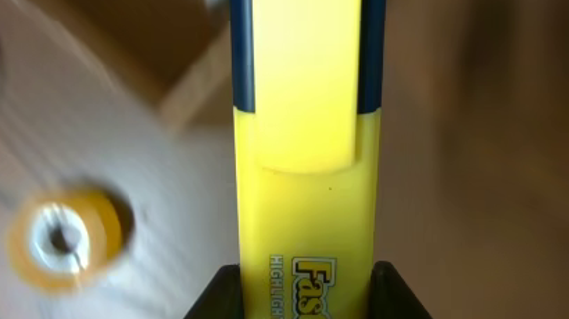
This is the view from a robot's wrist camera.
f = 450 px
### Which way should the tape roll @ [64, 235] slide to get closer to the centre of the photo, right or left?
Right

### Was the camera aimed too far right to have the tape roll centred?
Yes

